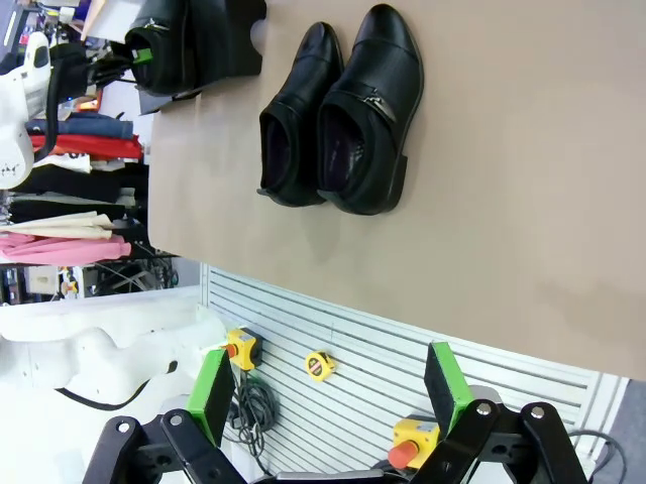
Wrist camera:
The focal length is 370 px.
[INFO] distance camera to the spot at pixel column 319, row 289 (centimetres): 53.6
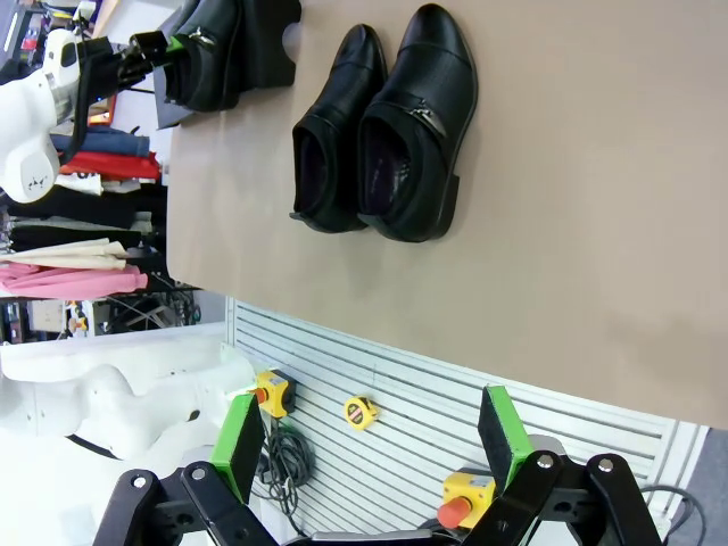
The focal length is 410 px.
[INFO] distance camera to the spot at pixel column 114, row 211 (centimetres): 151.8
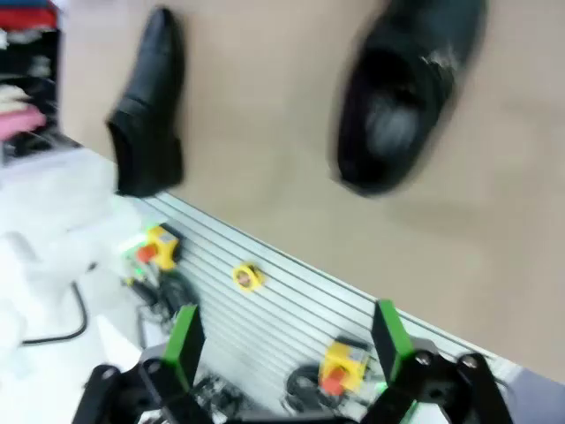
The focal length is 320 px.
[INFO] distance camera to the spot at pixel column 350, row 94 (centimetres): 21.5
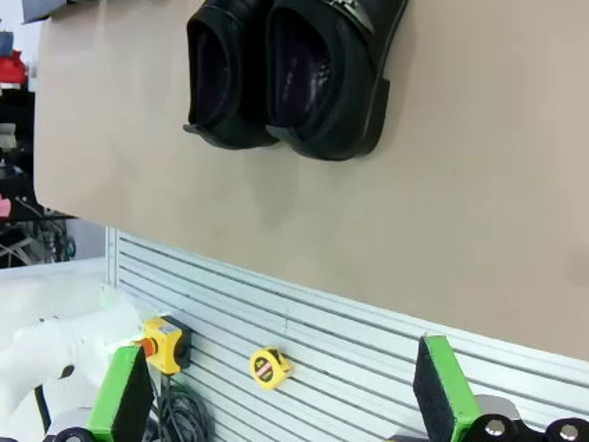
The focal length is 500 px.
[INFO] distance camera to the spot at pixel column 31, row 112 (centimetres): 165.6
